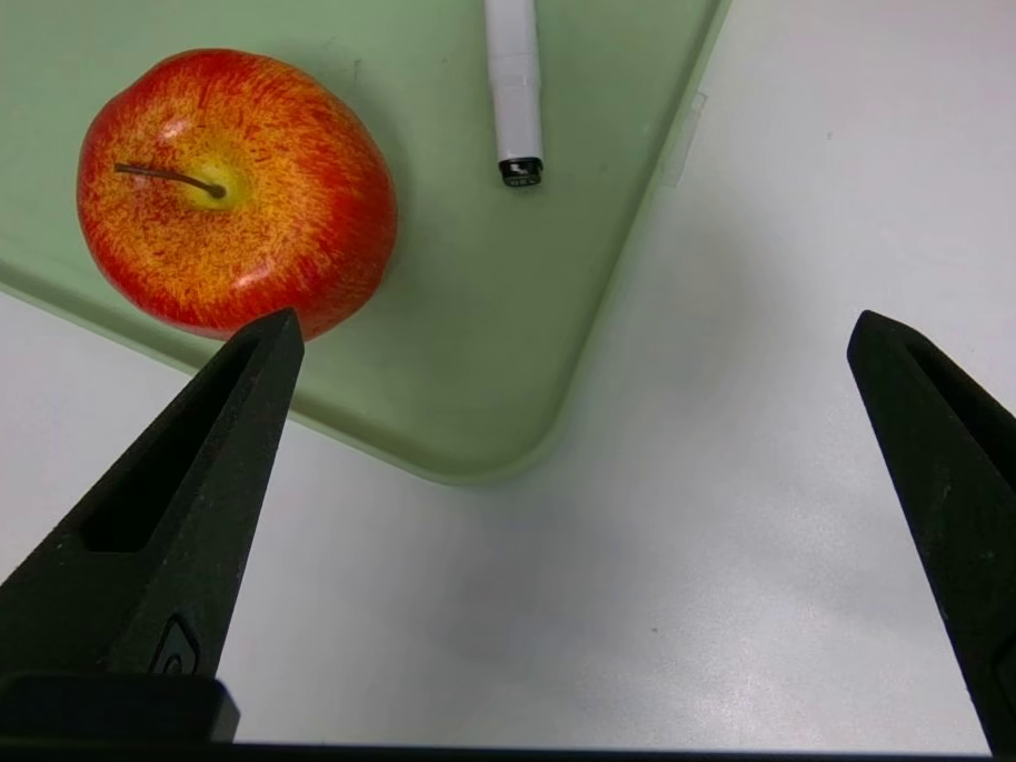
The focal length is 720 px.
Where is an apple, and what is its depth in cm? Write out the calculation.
Pixel: (235, 197)
Edges: (77, 191), (393, 195)
Size in pixels = √((393 − 77)² + (195 − 191)²) = 316 px
Actual size ≈ 7.8 cm
Distance = focal length × actual size ÷ size in pixels = 720 × 7.8 ÷ 316 = 17.8 cm
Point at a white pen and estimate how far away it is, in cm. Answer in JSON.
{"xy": [511, 43], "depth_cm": 21.6}
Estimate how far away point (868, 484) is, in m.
0.209
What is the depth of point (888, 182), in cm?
21.1
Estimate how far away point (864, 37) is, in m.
0.214
